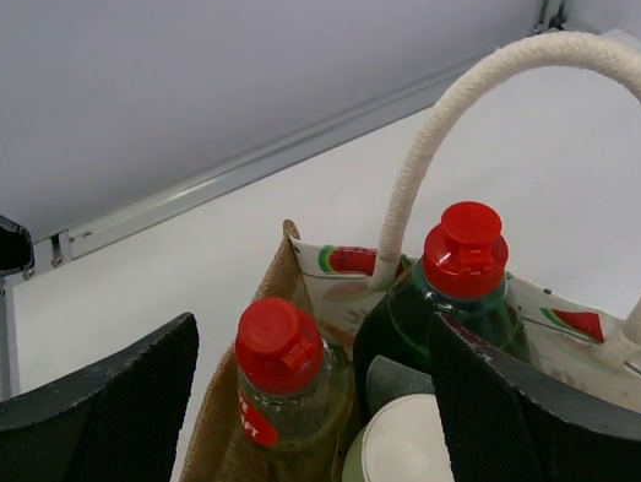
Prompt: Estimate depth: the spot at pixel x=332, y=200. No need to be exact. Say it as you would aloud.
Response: eighteen inches

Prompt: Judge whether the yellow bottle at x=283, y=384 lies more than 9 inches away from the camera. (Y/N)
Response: N

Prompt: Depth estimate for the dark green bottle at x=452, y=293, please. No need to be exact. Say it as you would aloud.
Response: seven inches

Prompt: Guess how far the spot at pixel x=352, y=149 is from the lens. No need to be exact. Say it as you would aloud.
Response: nineteen inches

